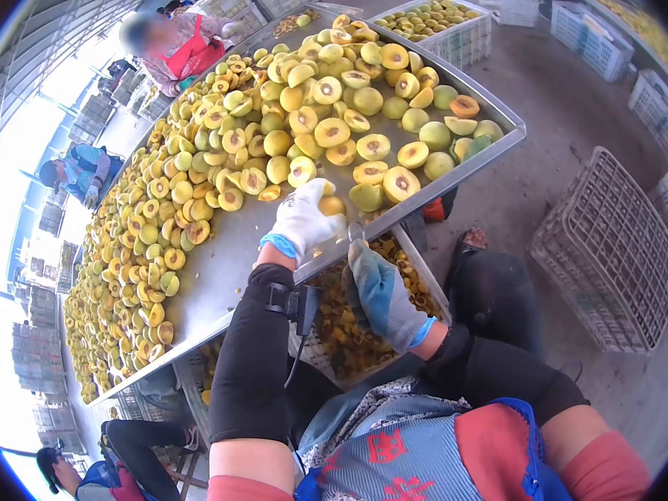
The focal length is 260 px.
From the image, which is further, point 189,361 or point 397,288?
point 189,361

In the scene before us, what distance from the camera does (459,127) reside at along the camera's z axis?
373mm

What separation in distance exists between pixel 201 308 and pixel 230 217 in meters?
0.228

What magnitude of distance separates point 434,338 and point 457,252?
491 mm

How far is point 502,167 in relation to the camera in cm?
73.8

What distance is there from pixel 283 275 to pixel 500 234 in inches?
28.16

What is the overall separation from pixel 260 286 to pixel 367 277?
0.426 ft

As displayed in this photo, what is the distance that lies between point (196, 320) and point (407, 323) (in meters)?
0.487

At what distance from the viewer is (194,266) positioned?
592mm

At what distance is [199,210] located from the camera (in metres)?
0.579

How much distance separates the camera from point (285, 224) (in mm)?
362

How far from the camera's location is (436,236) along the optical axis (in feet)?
2.544

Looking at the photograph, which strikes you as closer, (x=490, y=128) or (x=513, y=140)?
(x=513, y=140)

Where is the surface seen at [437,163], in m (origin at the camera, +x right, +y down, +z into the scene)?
(0.170, -0.142, 0.381)

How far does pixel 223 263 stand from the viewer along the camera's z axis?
0.539 meters

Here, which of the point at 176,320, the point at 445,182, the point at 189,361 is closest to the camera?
the point at 445,182

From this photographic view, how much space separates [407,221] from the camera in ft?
1.670

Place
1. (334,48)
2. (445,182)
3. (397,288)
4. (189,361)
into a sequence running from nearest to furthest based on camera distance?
(397,288) < (445,182) < (334,48) < (189,361)

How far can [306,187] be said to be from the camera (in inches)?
15.41

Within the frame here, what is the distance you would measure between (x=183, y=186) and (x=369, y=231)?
0.509 m

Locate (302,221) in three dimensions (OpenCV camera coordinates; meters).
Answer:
(-0.046, -0.042, 0.366)

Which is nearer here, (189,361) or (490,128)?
(490,128)

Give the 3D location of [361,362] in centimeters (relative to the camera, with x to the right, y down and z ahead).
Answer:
(6.7, 27.9, 59.9)
